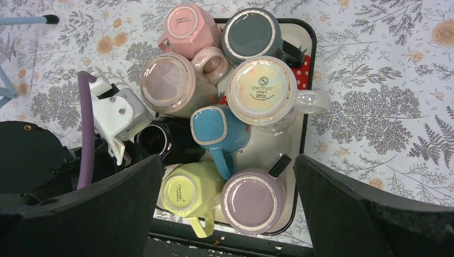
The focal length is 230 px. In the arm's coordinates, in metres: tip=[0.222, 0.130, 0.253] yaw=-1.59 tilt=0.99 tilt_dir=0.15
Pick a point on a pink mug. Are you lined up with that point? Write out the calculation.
Pink mug: at (191, 33)
Spot straight below the gripper: (267, 155)
Offset right in the picture ≈ -0.086 m
Offset up in the picture ≈ 0.166 m
Picture right, in the arm's axes = (cos(yaw), sin(yaw)) = (cos(-1.59), sin(-1.59)) = (-0.019, -1.000)
Picture up, in the arm's axes = (-sin(yaw), cos(yaw)) = (1.000, -0.019)
Move = offset right × picture right + offset up × picture up = -0.086 × (-0.019, -1.000) + 0.166 × (1.000, -0.019) = (0.168, 0.083) m
New position = tip + move = (0.222, 0.130) + (0.168, 0.083) = (0.390, 0.213) m
Distance to move = √(0.168² + 0.083²) = 0.187 m
Lined up (within 0.02 m)? 0.187 ≥ 0.02, so no
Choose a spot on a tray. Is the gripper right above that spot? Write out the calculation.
Tray: at (286, 143)
Spot straight below the gripper: (267, 155)
Offset right in the picture ≈ 0.031 m
Offset up in the picture ≈ 0.020 m
Picture right, in the arm's axes = (cos(yaw), sin(yaw)) = (cos(-1.59), sin(-1.59)) = (-0.019, -1.000)
Picture up, in the arm's axes = (-sin(yaw), cos(yaw)) = (1.000, -0.019)
Move = offset right × picture right + offset up × picture up = 0.031 × (-0.019, -1.000) + 0.020 × (1.000, -0.019) = (0.019, -0.031) m
New position = tip + move = (0.222, 0.130) + (0.019, -0.031) = (0.241, 0.099) m
Distance to move = √(0.019² + (-0.031)²) = 0.036 m
Lined up (within 0.02 m)? 0.036 ≥ 0.02, so no
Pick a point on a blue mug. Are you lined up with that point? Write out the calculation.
Blue mug: at (221, 134)
Spot straight below the gripper: (267, 155)
Offset right in the picture ≈ -0.049 m
Offset up in the picture ≈ 0.029 m
Picture right, in the arm's axes = (cos(yaw), sin(yaw)) = (cos(-1.59), sin(-1.59)) = (-0.019, -1.000)
Picture up, in the arm's axes = (-sin(yaw), cos(yaw)) = (1.000, -0.019)
Move = offset right × picture right + offset up × picture up = -0.049 × (-0.019, -1.000) + 0.029 × (1.000, -0.019) = (0.030, 0.048) m
New position = tip + move = (0.222, 0.130) + (0.030, 0.048) = (0.252, 0.178) m
Distance to move = √(0.030² + 0.048²) = 0.057 m
Lined up (within 0.02 m)? 0.057 ≥ 0.02, so no
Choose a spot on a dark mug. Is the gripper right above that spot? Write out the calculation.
Dark mug: at (166, 139)
Spot straight below the gripper: (267, 155)
Offset right in the picture ≈ -0.122 m
Offset up in the picture ≈ 0.023 m
Picture right, in the arm's axes = (cos(yaw), sin(yaw)) = (cos(-1.59), sin(-1.59)) = (-0.019, -1.000)
Picture up, in the arm's axes = (-sin(yaw), cos(yaw)) = (1.000, -0.019)
Move = offset right × picture right + offset up × picture up = -0.122 × (-0.019, -1.000) + 0.023 × (1.000, -0.019) = (0.025, 0.122) m
New position = tip + move = (0.222, 0.130) + (0.025, 0.122) = (0.247, 0.252) m
Distance to move = √(0.025² + 0.122²) = 0.125 m
Lined up (within 0.02 m)? 0.125 ≥ 0.02, so no
